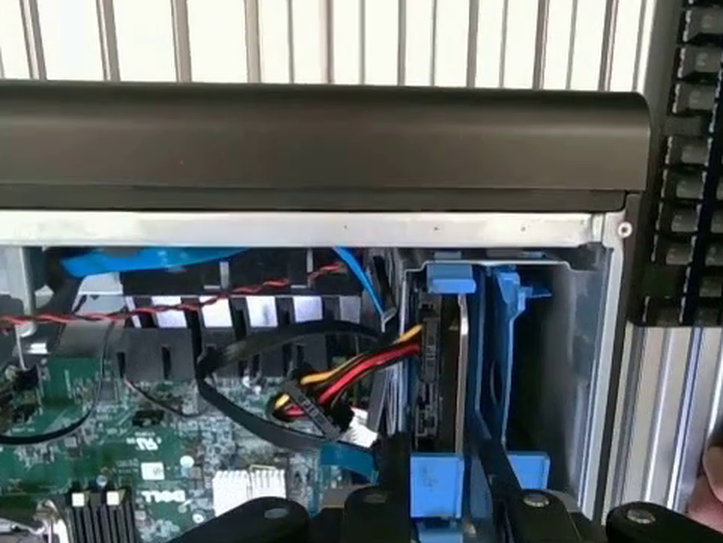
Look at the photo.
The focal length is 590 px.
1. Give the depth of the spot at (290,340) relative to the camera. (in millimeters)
264mm.
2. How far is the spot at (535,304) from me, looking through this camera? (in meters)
0.260m.
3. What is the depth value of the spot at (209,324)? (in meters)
0.272m.
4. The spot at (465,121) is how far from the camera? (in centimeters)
18.0cm.
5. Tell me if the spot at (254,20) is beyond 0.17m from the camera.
Yes.
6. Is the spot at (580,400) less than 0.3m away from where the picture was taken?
Yes.
